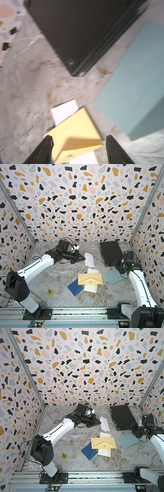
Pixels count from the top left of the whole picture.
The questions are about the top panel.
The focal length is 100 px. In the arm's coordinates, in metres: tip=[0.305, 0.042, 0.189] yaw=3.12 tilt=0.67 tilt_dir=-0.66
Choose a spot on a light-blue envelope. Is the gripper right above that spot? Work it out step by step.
Light-blue envelope: at (152, 77)
Going straight down, the gripper lands at: (117, 102)
Error right in the picture ~ 0.066 m
Error up in the picture ~ 0.058 m
Picture right, in the arm's axes = (cos(yaw), sin(yaw)) = (cos(3.12), sin(3.12)) = (-1.000, 0.022)
Picture up, in the arm's axes = (-sin(yaw), cos(yaw)) = (-0.022, -1.000)
Move = error right * picture right + error up * picture up = 0.066 * (-1.000, 0.022) + 0.058 * (-0.022, -1.000) = (-0.067, -0.057) m
Target = tip + move = (0.305, 0.042) + (-0.067, -0.057) = (0.238, -0.015) m
Distance to move = sqrt((-0.067)**2 + (-0.057)**2) = 0.088 m
Lined up (within 0.02 m)? 0.088 >= 0.02, so no
